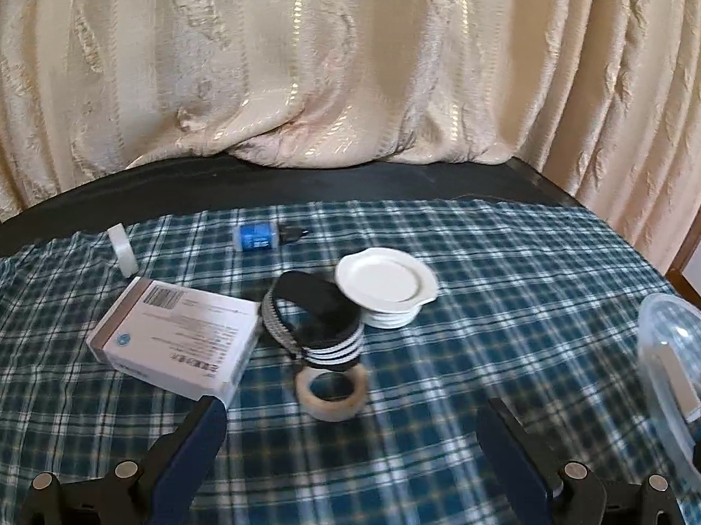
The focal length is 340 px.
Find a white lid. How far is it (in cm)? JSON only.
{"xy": [385, 286], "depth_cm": 21.0}
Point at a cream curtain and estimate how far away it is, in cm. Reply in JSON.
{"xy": [327, 57], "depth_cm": 32.6}
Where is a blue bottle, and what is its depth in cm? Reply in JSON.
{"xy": [254, 238], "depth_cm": 24.6}
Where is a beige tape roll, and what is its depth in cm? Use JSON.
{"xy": [330, 386], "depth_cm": 17.8}
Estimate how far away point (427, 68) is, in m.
0.294
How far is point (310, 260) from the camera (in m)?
0.254
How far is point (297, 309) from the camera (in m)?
0.217
